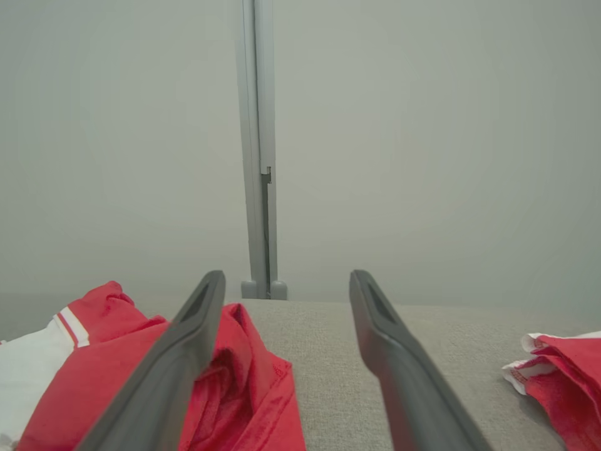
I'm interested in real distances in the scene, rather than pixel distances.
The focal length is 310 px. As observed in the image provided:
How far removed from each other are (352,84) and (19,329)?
0.64 meters

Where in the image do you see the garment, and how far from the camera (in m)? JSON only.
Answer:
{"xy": [250, 370], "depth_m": 0.209}

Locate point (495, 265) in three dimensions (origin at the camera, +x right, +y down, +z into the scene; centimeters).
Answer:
(41.5, 8.6, 67.6)

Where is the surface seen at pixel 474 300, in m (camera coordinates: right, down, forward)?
(0.386, 0.168, 0.697)

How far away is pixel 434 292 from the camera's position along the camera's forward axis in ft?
2.30

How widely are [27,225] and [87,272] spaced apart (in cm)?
18.0

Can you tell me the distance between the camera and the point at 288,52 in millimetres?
601

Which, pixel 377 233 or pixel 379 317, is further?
pixel 377 233

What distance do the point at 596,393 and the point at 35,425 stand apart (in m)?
0.35

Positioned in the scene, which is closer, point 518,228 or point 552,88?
point 552,88

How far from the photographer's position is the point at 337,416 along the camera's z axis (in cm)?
22.1

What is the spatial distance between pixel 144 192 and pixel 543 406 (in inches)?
28.69

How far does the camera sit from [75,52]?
60.5 cm

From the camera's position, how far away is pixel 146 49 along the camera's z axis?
60.3cm

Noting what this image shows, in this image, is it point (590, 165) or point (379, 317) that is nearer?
point (379, 317)

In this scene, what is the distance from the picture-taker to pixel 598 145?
60.5cm

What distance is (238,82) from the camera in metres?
0.62

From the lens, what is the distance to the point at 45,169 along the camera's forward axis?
2.194 feet
